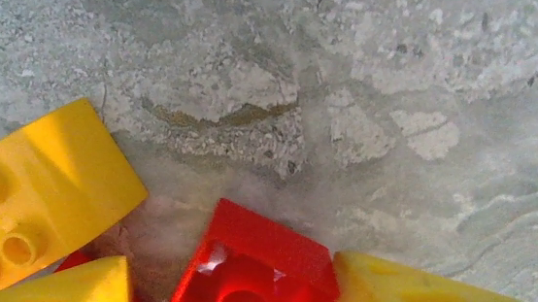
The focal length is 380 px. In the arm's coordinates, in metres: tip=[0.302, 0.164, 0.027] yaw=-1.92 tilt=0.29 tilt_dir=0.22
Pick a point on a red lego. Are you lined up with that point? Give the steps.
Red lego: pixel (256, 291)
Spot straight below the gripper: (232, 273)
Offset right in the picture ≈ 0.006 m
Offset up in the picture ≈ -0.002 m
Picture right, in the arm's axes = (cos(yaw), sin(yaw)) = (cos(-1.92), sin(-1.92)) = (-0.342, -0.940)
Picture up, in the arm's axes = (-sin(yaw), cos(yaw)) = (0.940, -0.342)
Move = offset right × picture right + offset up × picture up = 0.006 × (-0.342, -0.940) + (-0.002) × (0.940, -0.342) = (-0.004, -0.005) m
Goal = tip + move = (0.302, 0.164) + (-0.004, -0.005) = (0.298, 0.159) m
Length of the move = √((-0.004)² + (-0.005)²) = 0.006 m
Lined up (within 0.02 m)? 0.006 < 0.02, so yes
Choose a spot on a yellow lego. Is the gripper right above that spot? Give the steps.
Yellow lego: pixel (50, 186)
Spot straight below the gripper: (232, 273)
Offset right in the picture ≈ -0.042 m
Offset up in the picture ≈ 0.024 m
Picture right, in the arm's axes = (cos(yaw), sin(yaw)) = (cos(-1.92), sin(-1.92)) = (-0.342, -0.940)
Picture up, in the arm's axes = (-sin(yaw), cos(yaw)) = (0.940, -0.342)
Move = offset right × picture right + offset up × picture up = -0.042 × (-0.342, -0.940) + 0.024 × (0.940, -0.342) = (0.037, 0.031) m
Goal = tip + move = (0.302, 0.164) + (0.037, 0.031) = (0.339, 0.195) m
Length of the move = √(0.037² + 0.031²) = 0.048 m
Lined up (within 0.02 m)? 0.048 ≥ 0.02, so no
